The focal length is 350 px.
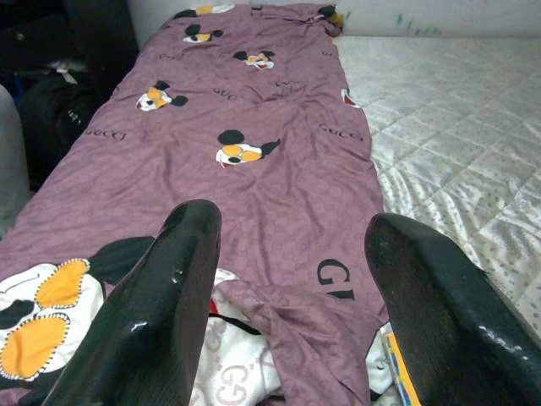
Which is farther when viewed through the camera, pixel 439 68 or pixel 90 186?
pixel 439 68

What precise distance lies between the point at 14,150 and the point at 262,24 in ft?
2.725

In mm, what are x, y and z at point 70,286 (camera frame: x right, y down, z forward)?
(-263, 108, 447)

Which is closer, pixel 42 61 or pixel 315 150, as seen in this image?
pixel 315 150

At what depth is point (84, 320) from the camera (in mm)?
408

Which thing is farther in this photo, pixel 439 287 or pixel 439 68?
pixel 439 68

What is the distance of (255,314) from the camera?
0.334m

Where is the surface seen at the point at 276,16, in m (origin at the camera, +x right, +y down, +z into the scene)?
(0.015, -0.646, 1.186)

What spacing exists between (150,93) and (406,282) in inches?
36.00

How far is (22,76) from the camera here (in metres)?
1.024

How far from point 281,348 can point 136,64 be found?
975 millimetres

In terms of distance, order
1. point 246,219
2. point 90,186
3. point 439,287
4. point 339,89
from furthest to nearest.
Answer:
1. point 339,89
2. point 90,186
3. point 246,219
4. point 439,287

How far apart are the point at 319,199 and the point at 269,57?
0.632 m

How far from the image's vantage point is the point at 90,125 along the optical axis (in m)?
0.793

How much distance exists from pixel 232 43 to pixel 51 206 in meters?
0.758

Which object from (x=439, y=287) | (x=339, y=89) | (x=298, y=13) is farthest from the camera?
(x=298, y=13)

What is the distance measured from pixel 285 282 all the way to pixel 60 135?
2.889 feet

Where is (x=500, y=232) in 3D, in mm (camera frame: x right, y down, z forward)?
(363, 46, 544)

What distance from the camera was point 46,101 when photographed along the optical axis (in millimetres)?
966

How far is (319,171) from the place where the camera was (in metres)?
0.626

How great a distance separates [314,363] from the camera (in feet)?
1.014

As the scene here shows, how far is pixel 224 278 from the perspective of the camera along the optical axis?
0.363m

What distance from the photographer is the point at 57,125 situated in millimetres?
981
